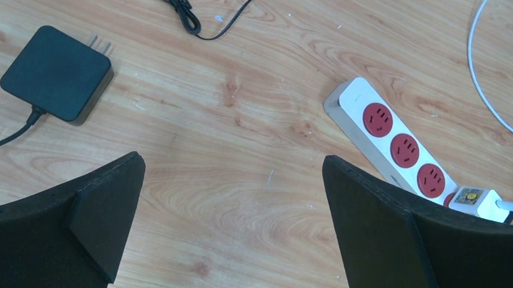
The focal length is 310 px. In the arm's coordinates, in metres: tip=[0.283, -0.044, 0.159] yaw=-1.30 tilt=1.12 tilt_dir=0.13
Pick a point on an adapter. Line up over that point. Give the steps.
Adapter: at (57, 72)
Going straight down, the gripper lands at: (191, 173)
Gap right in the picture: about -0.116 m
Gap up in the picture: about 0.073 m
Picture right, in the arm's axes = (cos(yaw), sin(yaw)) = (cos(-1.30), sin(-1.30)) = (0.267, -0.964)
Picture up, in the arm's axes = (-sin(yaw), cos(yaw)) = (0.964, 0.267)
Move = gap right * picture right + gap up * picture up = -0.116 * (0.267, -0.964) + 0.073 * (0.964, 0.267) = (0.039, 0.131) m
New position = tip + move = (0.283, -0.044) + (0.039, 0.131) = (0.322, 0.087) m
Distance to move = sqrt(0.039^2 + 0.131^2) = 0.137 m
Already lined up (within 0.02 m)? 0.137 >= 0.02, so no
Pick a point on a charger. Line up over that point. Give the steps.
Charger: at (481, 201)
Going straight down, the gripper lands at: (191, 173)
Gap right in the picture: about 0.276 m
Gap up in the picture: about -0.022 m
Picture right, in the arm's axes = (cos(yaw), sin(yaw)) = (cos(-1.30), sin(-1.30)) = (0.267, -0.964)
Picture up, in the arm's axes = (-sin(yaw), cos(yaw)) = (0.964, 0.267)
Move = gap right * picture right + gap up * picture up = 0.276 * (0.267, -0.964) + (-0.022) * (0.964, 0.267) = (0.052, -0.272) m
New position = tip + move = (0.283, -0.044) + (0.052, -0.272) = (0.335, -0.316) m
Distance to move = sqrt(0.052^2 + (-0.272)^2) = 0.277 m
Already lined up (within 0.02 m)? 0.277 >= 0.02, so no
